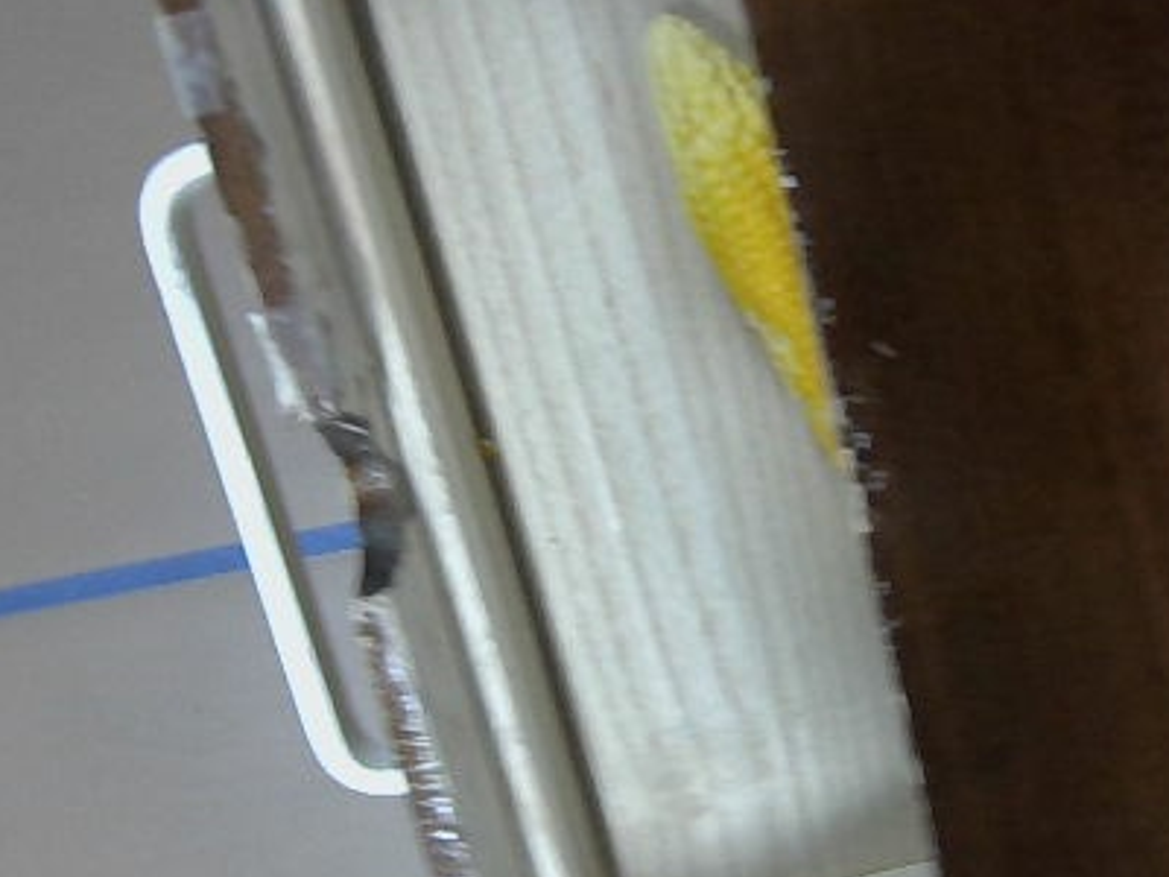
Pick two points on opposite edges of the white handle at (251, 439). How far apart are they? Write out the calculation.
True size ≈ 16.7 cm
Endpoints: (163, 159), (361, 789)
Size in pixels = √((361 − 163)² + (789 − 159)²) = 660 px
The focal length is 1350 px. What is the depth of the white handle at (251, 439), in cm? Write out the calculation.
Depth = focal length × true size ÷ size in pixels = 1350 × 16.7 ÷ 660 = 34.2 cm
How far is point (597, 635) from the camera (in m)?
0.368
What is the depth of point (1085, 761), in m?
0.285
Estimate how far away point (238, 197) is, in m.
0.277
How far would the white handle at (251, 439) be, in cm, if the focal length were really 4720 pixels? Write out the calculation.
Depth = focal length × true size ÷ size in pixels = 4720 × 16.7 ÷ 660 = 119.4 cm
